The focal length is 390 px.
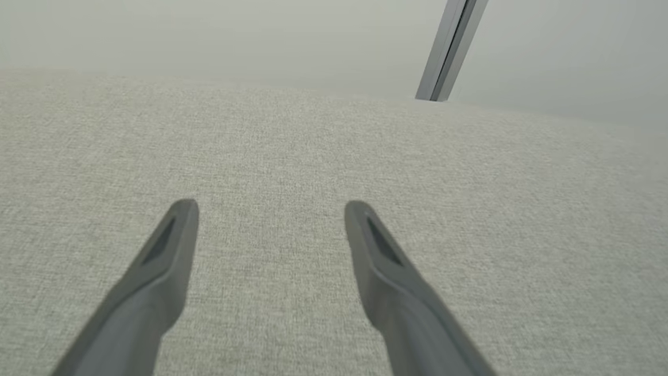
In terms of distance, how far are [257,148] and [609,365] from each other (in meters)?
0.232

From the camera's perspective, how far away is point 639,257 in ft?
0.835

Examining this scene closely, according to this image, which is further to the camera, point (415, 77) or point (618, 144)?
point (415, 77)

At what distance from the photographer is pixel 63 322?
15.3 centimetres

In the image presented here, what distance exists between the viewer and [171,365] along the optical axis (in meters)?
0.150

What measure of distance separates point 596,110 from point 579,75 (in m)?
0.090

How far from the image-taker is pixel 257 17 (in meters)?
0.625

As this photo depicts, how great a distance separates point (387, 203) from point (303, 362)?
120 mm

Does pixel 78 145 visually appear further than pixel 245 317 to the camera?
Yes

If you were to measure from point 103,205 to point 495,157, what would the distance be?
0.284 metres

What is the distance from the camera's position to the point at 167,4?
600 millimetres

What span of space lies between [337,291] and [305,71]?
1.834 feet

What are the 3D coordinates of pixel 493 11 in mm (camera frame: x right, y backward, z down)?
(258, -663, -287)

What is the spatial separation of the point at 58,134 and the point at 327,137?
0.202 metres

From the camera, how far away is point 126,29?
0.617 m

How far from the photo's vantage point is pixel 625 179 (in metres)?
0.330

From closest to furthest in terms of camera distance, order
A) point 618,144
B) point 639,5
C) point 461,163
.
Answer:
point 461,163 → point 618,144 → point 639,5

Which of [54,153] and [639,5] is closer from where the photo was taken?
[54,153]

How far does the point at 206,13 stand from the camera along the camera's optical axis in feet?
2.016

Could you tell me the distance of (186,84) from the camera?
1.215 feet

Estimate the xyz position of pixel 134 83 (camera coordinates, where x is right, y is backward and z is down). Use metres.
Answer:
(-0.195, -0.361, -0.103)

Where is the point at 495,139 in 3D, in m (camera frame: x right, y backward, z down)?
(0.137, -0.353, -0.042)

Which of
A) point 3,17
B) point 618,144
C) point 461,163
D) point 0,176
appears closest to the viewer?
point 0,176
